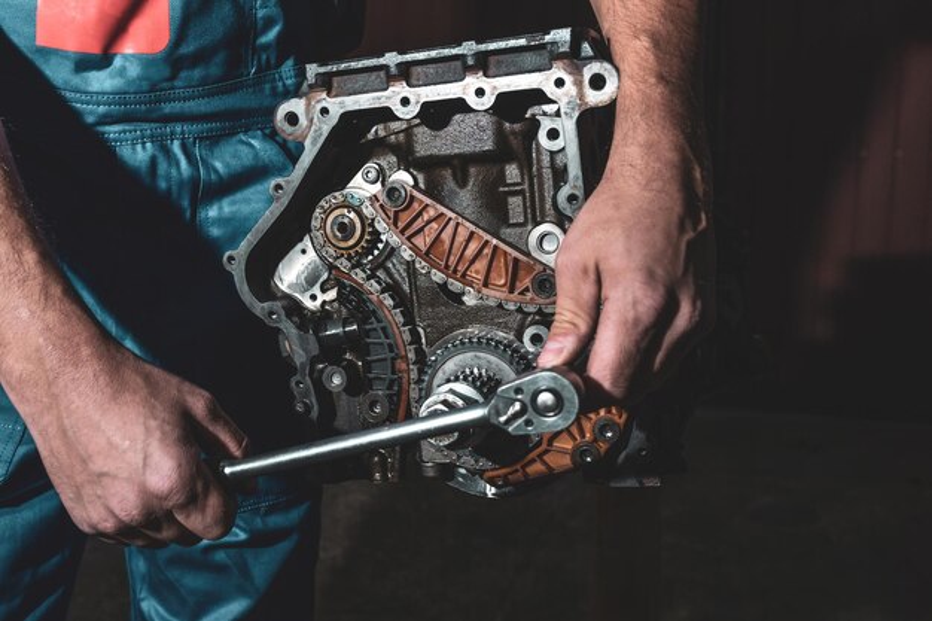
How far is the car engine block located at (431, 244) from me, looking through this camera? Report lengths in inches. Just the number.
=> 38.0
